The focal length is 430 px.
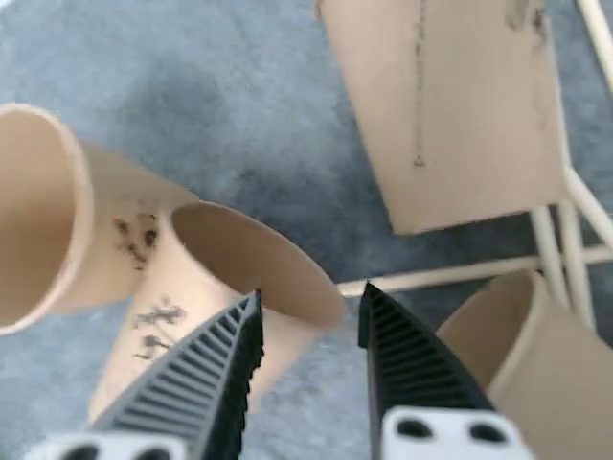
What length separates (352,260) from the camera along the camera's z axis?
0.185 meters

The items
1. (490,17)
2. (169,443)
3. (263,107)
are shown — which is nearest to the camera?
(169,443)

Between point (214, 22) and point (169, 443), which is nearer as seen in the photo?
point (169, 443)

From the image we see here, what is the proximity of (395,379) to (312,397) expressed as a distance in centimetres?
10.3

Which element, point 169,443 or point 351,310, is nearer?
point 169,443

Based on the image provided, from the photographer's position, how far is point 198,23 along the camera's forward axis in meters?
0.232

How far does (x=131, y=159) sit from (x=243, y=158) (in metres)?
0.072

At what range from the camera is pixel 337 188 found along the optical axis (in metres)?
0.191

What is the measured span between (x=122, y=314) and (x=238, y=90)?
130 millimetres

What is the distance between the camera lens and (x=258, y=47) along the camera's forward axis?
21.5 centimetres

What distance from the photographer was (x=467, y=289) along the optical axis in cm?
16.8

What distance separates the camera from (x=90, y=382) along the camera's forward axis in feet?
0.746

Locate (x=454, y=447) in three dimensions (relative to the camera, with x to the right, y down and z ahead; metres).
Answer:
(0.024, 0.034, 0.069)

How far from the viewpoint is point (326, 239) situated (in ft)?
0.624

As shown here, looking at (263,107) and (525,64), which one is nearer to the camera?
(525,64)

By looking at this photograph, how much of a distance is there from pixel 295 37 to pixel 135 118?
100 millimetres

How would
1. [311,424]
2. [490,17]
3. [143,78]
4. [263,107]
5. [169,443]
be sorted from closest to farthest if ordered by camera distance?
1. [169,443]
2. [490,17]
3. [311,424]
4. [263,107]
5. [143,78]

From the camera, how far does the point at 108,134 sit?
24.8cm

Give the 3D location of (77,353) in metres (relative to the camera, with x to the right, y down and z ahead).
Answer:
(-0.121, 0.065, 0.233)

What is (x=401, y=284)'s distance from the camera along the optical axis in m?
0.176

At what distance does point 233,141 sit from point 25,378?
179 mm

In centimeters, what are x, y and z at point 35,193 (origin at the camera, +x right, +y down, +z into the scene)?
(-12.2, -1.7, 19.7)

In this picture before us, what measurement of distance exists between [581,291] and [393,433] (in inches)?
4.48
